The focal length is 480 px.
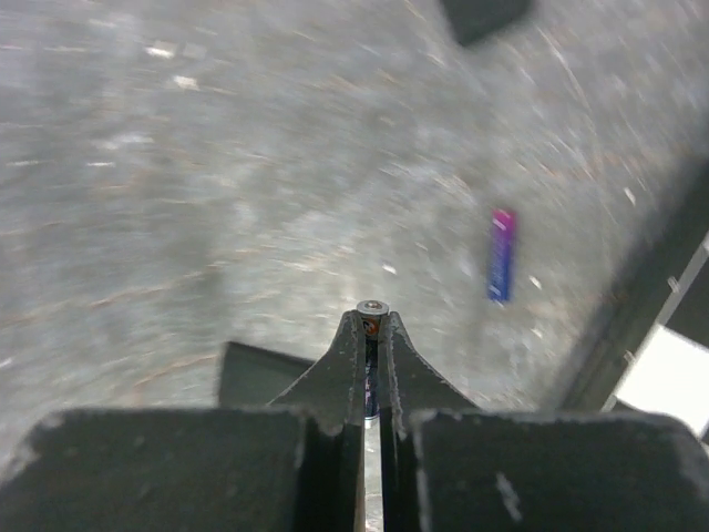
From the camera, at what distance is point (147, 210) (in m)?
0.29

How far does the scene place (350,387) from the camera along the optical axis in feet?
0.29

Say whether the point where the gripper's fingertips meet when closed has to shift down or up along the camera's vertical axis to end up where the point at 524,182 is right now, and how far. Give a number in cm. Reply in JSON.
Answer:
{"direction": "up", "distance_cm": 5.7}

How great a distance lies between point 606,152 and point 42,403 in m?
0.36

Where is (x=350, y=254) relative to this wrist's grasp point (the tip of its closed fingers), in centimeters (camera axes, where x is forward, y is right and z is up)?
(10.3, -0.8, 2.3)

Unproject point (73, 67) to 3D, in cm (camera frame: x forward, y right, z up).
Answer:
(30.2, -17.2, 12.2)

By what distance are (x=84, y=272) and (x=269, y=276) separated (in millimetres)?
126

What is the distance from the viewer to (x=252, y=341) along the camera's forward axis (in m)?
0.27

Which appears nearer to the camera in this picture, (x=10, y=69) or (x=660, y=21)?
(x=660, y=21)

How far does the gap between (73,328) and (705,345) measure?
0.34 m

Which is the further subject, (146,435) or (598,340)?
(598,340)

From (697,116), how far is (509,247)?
0.10 m

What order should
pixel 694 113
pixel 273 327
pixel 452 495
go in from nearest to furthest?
pixel 452 495, pixel 694 113, pixel 273 327

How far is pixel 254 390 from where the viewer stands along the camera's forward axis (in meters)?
0.27

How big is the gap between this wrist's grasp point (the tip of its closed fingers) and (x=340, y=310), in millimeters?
107

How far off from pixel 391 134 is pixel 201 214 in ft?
0.39

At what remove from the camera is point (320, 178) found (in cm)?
25.6

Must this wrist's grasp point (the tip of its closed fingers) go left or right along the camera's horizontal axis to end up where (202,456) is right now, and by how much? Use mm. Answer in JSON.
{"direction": "left", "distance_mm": 17}

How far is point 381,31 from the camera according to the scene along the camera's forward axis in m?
0.24

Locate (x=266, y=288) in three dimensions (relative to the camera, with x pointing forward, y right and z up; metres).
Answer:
(0.267, -0.048, -0.013)

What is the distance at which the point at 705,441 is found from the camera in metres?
0.19

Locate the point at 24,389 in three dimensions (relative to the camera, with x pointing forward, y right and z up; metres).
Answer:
(0.321, -0.214, -0.081)

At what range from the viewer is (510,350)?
0.23 m

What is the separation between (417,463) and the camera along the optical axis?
0.03 m

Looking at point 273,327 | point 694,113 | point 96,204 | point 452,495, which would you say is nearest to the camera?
point 452,495

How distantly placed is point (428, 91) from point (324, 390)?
19.3 centimetres

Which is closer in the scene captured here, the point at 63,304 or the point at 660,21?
the point at 660,21
